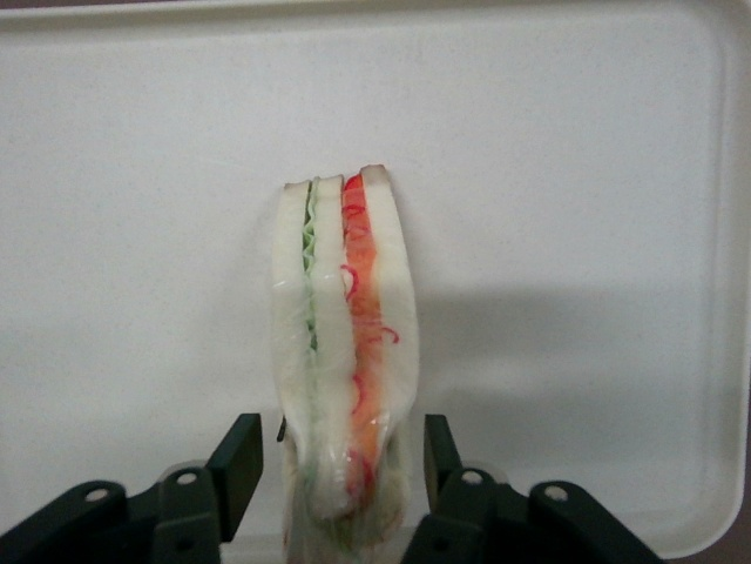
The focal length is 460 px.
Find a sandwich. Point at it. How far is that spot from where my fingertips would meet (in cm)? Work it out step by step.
Where the fingertips would meet: pixel (344, 434), depth ≈ 16.3 cm
Sandwich: pixel (347, 341), depth ≈ 14.8 cm
Ahead = object depth - fingertip depth = 14.8 - 16.3 = -1.5 cm
Right of the fingertips ≈ 0.2 cm
Down from the fingertips ≈ -3.5 cm
Distance = √(ahead² + right² + down²) = √((-1.5)² + 0.2² + (-3.5)²) = 3.8 cm
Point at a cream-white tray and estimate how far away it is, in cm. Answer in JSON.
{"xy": [565, 176], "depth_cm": 20.7}
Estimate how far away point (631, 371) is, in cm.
22.0
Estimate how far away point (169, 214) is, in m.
0.206
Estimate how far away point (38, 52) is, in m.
0.195
